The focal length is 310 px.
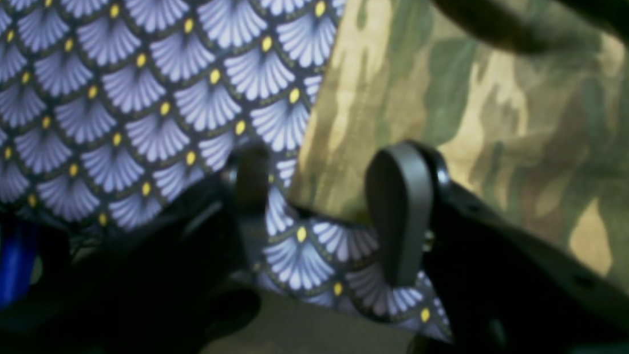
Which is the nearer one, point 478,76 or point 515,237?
point 515,237

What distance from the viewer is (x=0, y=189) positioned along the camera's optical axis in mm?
165

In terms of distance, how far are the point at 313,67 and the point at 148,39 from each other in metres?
0.08

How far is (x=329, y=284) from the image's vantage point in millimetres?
142

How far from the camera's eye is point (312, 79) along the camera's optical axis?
0.14m

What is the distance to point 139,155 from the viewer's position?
15.5cm

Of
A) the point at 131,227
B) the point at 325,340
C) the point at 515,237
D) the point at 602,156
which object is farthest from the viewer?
the point at 325,340

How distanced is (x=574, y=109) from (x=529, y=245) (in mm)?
97

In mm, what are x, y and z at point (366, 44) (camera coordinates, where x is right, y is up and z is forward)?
(23, 58, 137)

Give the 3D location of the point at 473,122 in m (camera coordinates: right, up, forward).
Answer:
(0.068, 0.023, 0.130)

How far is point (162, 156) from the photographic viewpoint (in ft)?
0.50

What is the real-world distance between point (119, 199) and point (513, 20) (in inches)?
7.75

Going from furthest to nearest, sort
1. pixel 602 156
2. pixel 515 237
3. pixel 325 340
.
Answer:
pixel 325 340 > pixel 602 156 > pixel 515 237

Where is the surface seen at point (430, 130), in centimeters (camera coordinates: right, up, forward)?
(5.0, 2.0, 13.3)

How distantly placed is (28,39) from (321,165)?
0.16 m

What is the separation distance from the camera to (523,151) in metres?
0.13

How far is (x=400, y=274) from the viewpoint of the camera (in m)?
0.09

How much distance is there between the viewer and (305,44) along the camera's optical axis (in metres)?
0.14

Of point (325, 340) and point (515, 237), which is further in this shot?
point (325, 340)

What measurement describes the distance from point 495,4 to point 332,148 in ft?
0.30

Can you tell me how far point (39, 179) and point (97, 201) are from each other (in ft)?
0.11

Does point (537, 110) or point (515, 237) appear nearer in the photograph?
point (515, 237)

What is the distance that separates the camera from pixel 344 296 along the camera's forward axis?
5.56 inches
